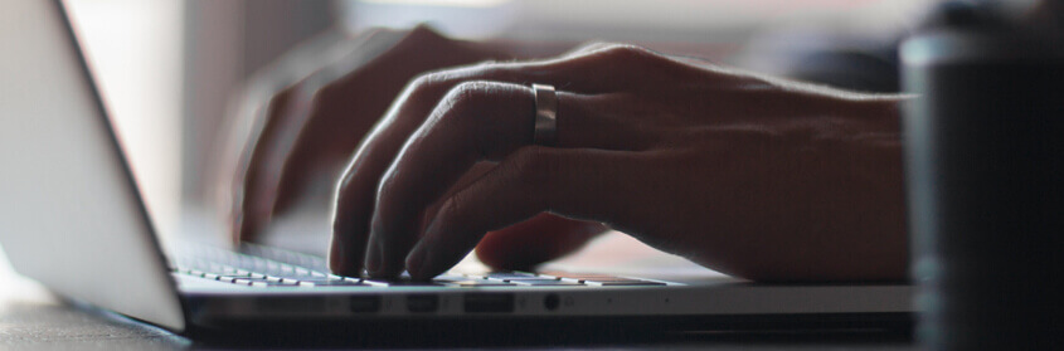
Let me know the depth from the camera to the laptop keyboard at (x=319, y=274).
The laptop keyboard at (x=319, y=274) sits about 44.2 cm away.

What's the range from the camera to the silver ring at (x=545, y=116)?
I'd say 43.9 cm.

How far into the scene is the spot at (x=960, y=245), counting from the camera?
Depth: 27.6 cm.

